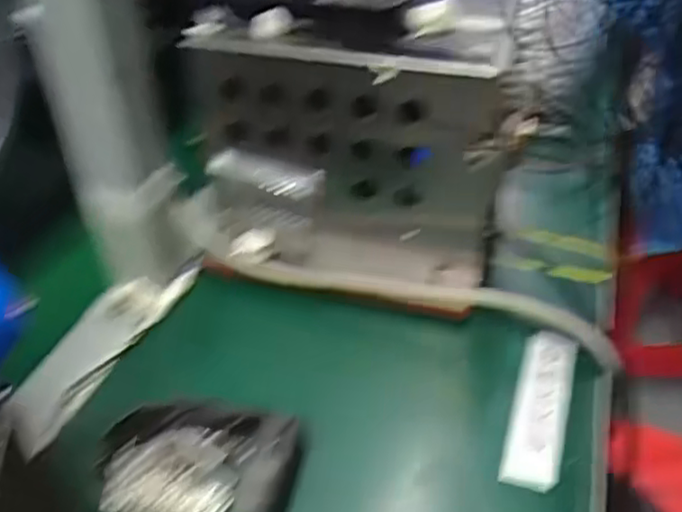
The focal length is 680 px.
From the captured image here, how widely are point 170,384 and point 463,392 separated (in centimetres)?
18.1

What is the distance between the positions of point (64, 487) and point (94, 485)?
0.58 inches

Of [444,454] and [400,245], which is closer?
[444,454]

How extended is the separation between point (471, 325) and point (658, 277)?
91.1 cm

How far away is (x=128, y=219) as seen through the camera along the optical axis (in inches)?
17.76

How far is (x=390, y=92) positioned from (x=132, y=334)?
0.225 m

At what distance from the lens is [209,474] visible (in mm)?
360

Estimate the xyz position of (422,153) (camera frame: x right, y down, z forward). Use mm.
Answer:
(51, -64, 428)

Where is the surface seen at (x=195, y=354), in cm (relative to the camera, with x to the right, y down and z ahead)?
(-9.3, 6.3, 43.6)

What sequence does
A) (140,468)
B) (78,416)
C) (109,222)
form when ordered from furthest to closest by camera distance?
(109,222)
(78,416)
(140,468)

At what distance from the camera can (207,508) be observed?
344 millimetres

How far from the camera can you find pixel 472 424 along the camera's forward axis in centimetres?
41.6

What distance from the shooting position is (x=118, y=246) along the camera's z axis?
18.27 inches

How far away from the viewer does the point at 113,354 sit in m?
0.434

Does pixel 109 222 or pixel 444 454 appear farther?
pixel 109 222

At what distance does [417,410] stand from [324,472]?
0.230 ft

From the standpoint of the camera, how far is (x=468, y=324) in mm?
444

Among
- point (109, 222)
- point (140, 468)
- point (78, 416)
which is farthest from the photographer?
point (109, 222)

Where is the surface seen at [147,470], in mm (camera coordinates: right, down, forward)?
(-101, 112, 359)

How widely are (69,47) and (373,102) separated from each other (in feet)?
0.575

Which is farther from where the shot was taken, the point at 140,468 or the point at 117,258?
the point at 117,258

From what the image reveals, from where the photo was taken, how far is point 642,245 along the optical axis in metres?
1.021

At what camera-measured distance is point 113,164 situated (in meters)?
0.426
